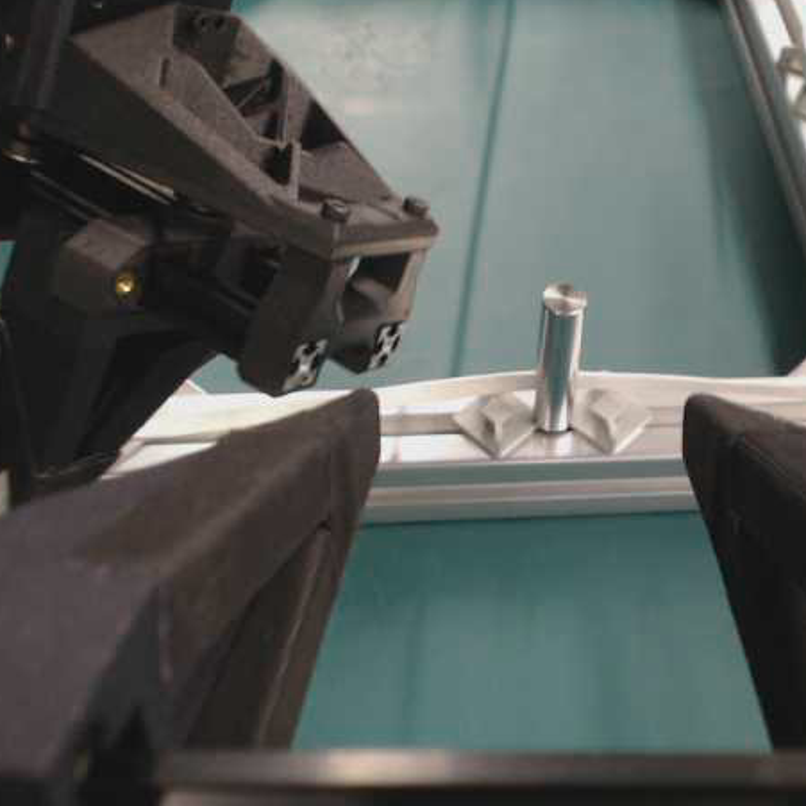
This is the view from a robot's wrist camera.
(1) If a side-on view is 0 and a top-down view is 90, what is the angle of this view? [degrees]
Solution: 50 deg
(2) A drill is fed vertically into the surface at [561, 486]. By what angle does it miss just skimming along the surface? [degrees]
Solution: 1 deg
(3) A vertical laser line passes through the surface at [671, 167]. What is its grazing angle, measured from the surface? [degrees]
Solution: 90 deg
